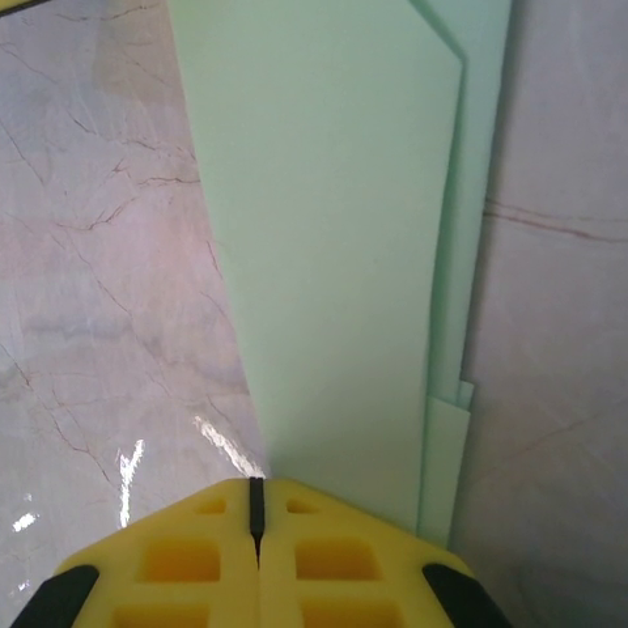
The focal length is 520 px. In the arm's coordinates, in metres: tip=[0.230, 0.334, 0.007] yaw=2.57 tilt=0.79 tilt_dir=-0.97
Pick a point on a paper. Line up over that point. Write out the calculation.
Paper: pixel (336, 236)
Spot straight below the gripper: (275, 500)
Offset right in the image ≈ 0.015 m
Offset up in the image ≈ 0.049 m
Image right, in the arm's axes = (cos(yaw), sin(yaw)) = (cos(2.57), sin(2.57)) = (-0.841, 0.541)
Image up, in the arm's axes = (-sin(yaw), cos(yaw)) = (-0.541, -0.841)
Move = offset right · image right + offset up · image up = 0.015 · (-0.841, 0.541) + 0.049 · (-0.541, -0.841) = (-0.039, -0.033) m
Goal = tip + move = (0.230, 0.334) + (-0.039, -0.033) = (0.191, 0.301) m
Length of the move = √((-0.039)² + (-0.033)²) = 0.051 m
Lined up before the move (within 0.02 m)? 0.051 ≥ 0.02, so no
